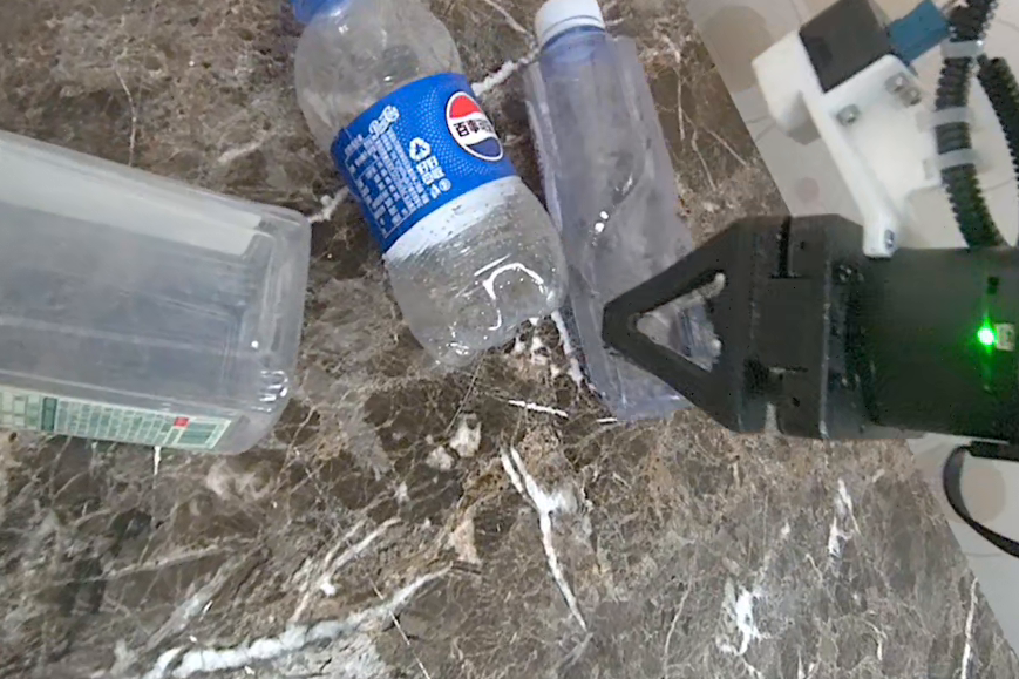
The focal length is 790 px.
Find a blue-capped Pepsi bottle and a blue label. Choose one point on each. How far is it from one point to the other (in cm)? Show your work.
Blue-capped Pepsi bottle: at (456, 217), depth ≈ 26.4 cm
Blue label: at (418, 149), depth ≈ 26.6 cm
Offset in the image plane ≈ 2.5 cm
Depth offset = 26.6 − 26.4 = 0.2 cm
Distance = √(offset in the image plane² + depth offset²) = √(2.5² + 0.2²) = 2.5 cm
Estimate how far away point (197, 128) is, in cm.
27.8
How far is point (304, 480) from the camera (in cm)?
25.8
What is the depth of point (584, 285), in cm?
33.0
